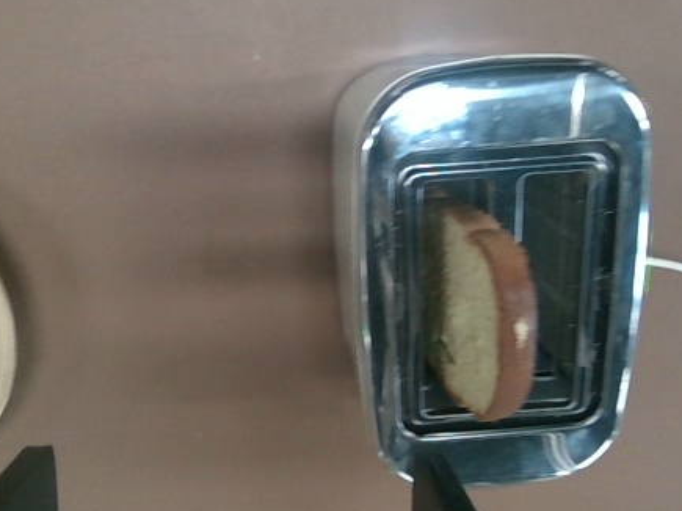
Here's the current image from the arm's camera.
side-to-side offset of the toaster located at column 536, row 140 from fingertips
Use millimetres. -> right by 140 millimetres
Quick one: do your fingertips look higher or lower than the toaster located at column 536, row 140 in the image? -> lower
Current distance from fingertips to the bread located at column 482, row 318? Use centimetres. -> 17.1 centimetres
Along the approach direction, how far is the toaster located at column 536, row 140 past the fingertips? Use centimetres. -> 15.0 centimetres
